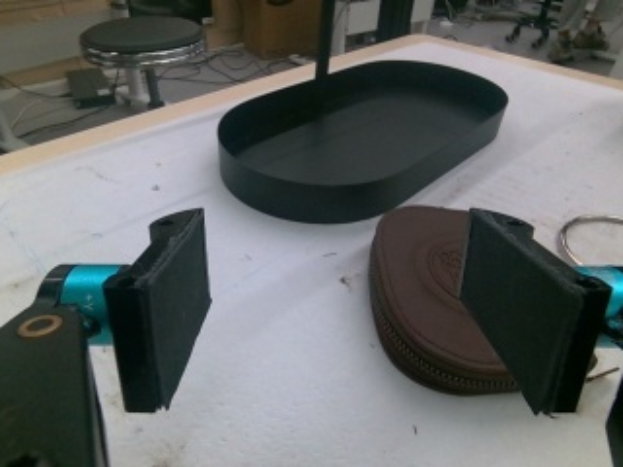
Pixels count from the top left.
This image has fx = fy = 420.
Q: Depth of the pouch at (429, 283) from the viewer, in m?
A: 0.200 m
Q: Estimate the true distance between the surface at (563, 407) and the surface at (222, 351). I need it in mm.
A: 149 mm
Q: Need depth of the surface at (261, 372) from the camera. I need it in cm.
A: 18.8 cm
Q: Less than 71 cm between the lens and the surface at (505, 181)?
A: yes
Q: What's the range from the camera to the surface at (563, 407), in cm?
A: 7.7 cm
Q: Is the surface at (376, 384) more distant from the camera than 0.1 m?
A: yes
